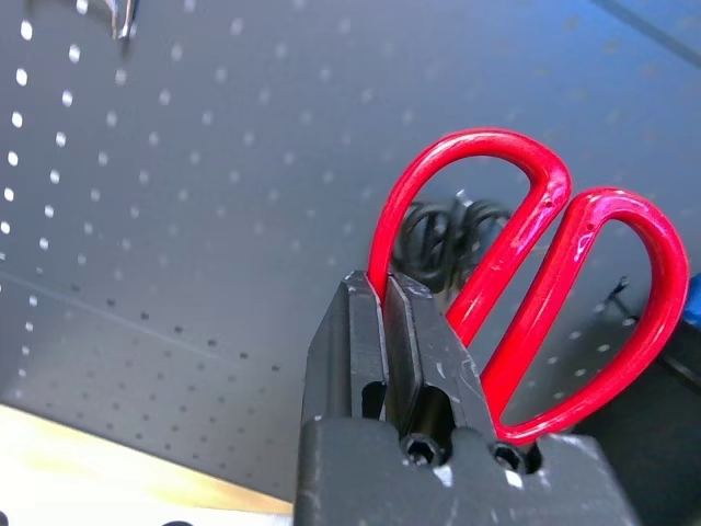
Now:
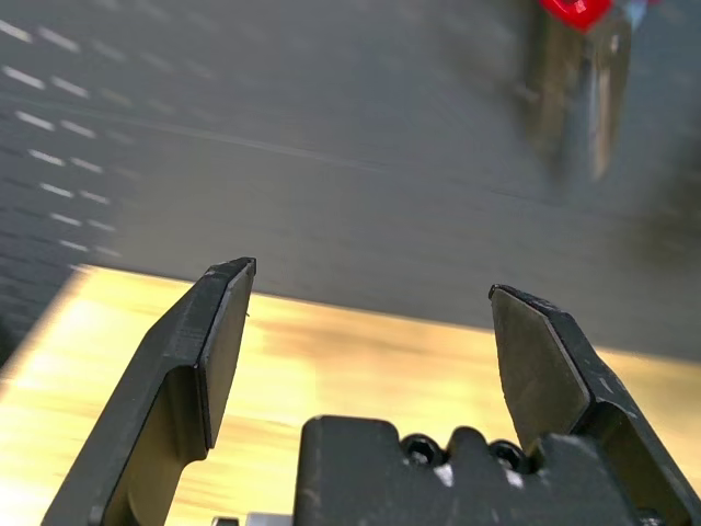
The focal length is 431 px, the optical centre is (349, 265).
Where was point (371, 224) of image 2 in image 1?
[289, 429]
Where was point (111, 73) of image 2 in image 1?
[113, 286]
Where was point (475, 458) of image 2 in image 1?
on the gripper
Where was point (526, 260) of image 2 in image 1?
hidden
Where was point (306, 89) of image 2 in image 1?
[260, 332]
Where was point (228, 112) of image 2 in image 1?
[196, 331]
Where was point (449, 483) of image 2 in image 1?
on the gripper
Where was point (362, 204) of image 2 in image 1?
[284, 414]
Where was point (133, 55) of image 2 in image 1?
[135, 280]
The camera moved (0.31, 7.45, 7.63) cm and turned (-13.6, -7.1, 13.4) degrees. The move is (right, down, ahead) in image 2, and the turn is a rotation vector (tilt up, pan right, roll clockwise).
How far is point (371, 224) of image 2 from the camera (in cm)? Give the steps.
Match in image 1: (289, 429)
Lens distortion: small
With the camera's turn undone = (289, 429) rotated by (13.6, 7.1, -13.4) degrees = (370, 323)
Disparity in y = 323 − 224 = 99 px
Pixels from centre = 323 − 265 = 58 px
Depth = (focal length × move down − pixels from centre × move ahead) ÷ disparity = (431 × 7.45 − 58 × 7.63) ÷ 99 = (3210.95 − 442.54) ÷ 99 = 2768.41 ÷ 99 = 28.0 cm
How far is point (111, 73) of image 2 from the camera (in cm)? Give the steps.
Match in image 1: (113, 286)
Lens distortion: small
With the camera's turn undone = (113, 286) rotated by (13.6, 7.1, -13.4) degrees = (177, 231)
Disparity in y = 231 − 73 = 158 px
Pixels from centre = 231 − 265 = -34 px
Depth = (focal length × move down − pixels from centre × move ahead) ÷ disparity = (431 × 7.45 − (-34) × 7.63) ÷ 158 = (3210.95 − (-259.42)) ÷ 158 = 3470.37 ÷ 158 = 22.0 cm
